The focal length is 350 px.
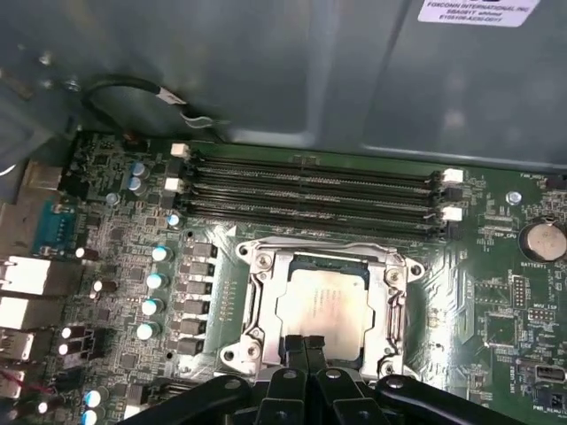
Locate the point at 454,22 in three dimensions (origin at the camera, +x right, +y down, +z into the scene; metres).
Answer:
(0.052, -0.059, 0.105)

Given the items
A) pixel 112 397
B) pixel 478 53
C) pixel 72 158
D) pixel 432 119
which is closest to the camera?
pixel 478 53

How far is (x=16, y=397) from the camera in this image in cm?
17.2

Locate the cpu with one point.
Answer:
(322, 310)

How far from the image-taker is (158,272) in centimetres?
19.6

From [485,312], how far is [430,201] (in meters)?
0.065

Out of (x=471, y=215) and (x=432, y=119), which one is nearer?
(x=432, y=119)

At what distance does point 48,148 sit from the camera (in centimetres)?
19.3

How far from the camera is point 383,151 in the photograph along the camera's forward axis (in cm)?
20.0

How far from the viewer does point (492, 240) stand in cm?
19.1

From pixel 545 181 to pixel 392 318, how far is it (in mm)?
118

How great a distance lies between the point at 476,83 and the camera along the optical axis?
0.433 ft

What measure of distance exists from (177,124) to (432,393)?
0.571ft

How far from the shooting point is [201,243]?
19.4 centimetres

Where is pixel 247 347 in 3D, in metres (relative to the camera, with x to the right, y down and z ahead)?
(-0.017, 0.067, 0.179)

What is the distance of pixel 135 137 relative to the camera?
203 millimetres

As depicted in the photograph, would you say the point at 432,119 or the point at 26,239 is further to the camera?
the point at 26,239
